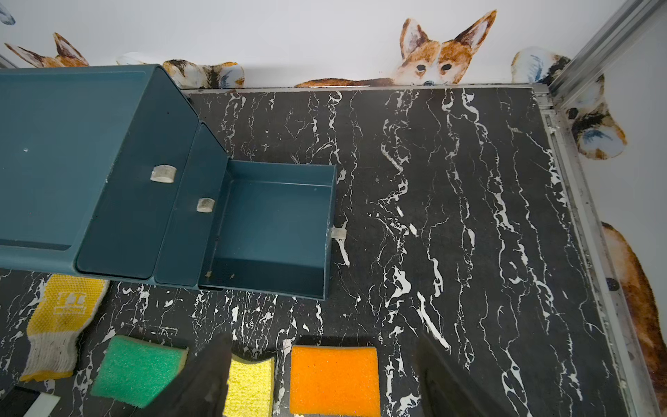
| the yellow sponge located at <248, 401> lateral offset relative to the gripper | 9.8 cm left |
| vertical error from the gripper axis to the yellow sponge located at <248, 401>, wrist view | 25.1 cm down |
